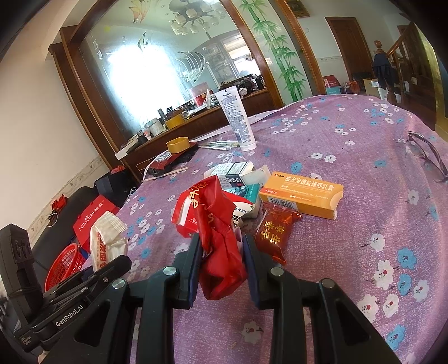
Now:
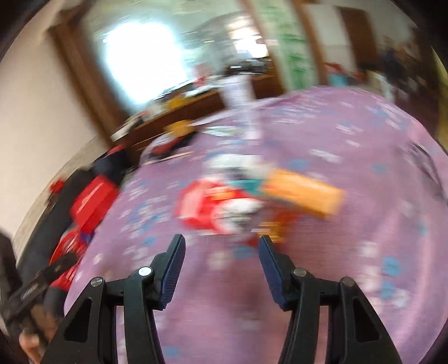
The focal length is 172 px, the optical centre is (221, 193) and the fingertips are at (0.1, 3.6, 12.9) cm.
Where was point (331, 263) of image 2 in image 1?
[340, 261]
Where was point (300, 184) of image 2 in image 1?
[300, 184]
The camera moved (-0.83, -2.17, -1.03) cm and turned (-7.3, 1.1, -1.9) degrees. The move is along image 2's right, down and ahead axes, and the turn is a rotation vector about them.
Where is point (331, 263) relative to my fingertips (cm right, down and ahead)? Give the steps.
Match in image 1: (340, 261)
Lens distortion: noticeable, but triangulation still works here
Without the rotation = (340, 261) rotated by (7.3, -1.1, 1.9) degrees = (329, 240)
Shift in y = 240 - 263 = -23 px
Pixels from centre = 240 - 193 = 47 px
Depth = (focal length · move down - pixels from centre · move ahead) / shift = (172 · (-2.17) - 47 · (-1.03)) / (-23) = (-373.24 - (-48.41)) / (-23) = -324.83 / (-23) = 14.1 cm
Right of the camera ≈ 11.5 cm
Down from the camera ≈ 7.2 cm
Offset = (right, down, depth) - fingertips = (11.5, 7.2, 14.1) - (0.1, 3.6, 12.9) = (11.4, 3.6, 1.2) cm
Between the fingers? no
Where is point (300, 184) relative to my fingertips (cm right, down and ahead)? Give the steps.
Match in image 1: (300, 184)
Lens distortion: small
Without the rotation = (300, 184) rotated by (7.3, -1.1, 1.9) degrees = (298, 165)
Shift in y = 165 - 184 = -19 px
Pixels from centre = 165 - 193 = -28 px
Depth = (focal length · move down - pixels from centre · move ahead) / shift = (172 · (-2.17) - (-28) · (-1.03)) / (-19) = (-373.24 - 28.84) / (-19) = -402.08 / (-19) = 21.2 cm
Right of the camera ≈ 10.6 cm
Down from the camera ≈ -1.2 cm
Offset = (right, down, depth) - fingertips = (10.6, -1.2, 21.2) - (0.1, 3.6, 12.9) = (10.5, -4.8, 8.3) cm
Between the fingers? no
